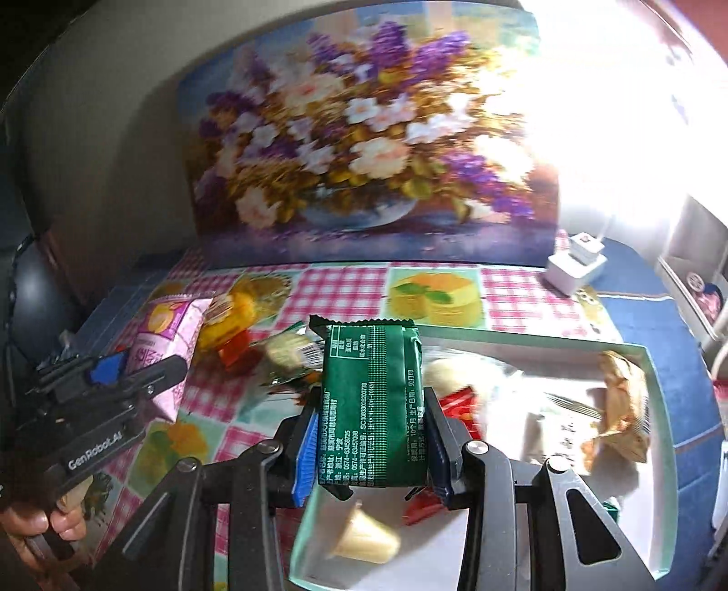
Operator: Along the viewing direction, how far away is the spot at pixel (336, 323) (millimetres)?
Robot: Looks like 126 millimeters.
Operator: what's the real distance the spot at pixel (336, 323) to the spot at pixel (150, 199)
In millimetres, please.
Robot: Roughly 769 millimeters in a straight line.
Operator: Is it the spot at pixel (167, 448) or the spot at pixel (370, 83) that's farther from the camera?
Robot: The spot at pixel (370, 83) is more distant.
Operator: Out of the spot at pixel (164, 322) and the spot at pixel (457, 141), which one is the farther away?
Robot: The spot at pixel (457, 141).
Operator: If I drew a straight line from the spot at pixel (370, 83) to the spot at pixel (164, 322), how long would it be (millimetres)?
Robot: Just about 359 millimeters.
